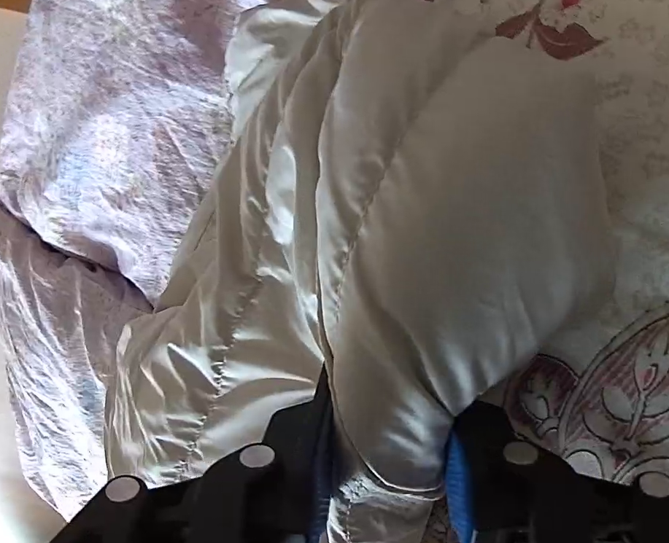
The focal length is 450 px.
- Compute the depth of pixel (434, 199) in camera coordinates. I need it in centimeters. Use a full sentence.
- The estimated depth of pixel (434, 199) from the camera is 9.0cm.
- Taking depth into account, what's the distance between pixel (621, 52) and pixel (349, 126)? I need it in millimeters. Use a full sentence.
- The actual distance between pixel (621, 52) and pixel (349, 126) is close to 89mm.
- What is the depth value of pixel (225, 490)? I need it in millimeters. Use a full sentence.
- The depth of pixel (225, 490) is 72mm.
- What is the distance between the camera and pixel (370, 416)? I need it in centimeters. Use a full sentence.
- Seen from the camera, pixel (370, 416) lies at a depth of 9.4cm.
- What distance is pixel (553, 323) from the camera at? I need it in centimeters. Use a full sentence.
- Pixel (553, 323) sits 9.3cm from the camera.
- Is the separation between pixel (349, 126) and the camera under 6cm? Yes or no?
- no
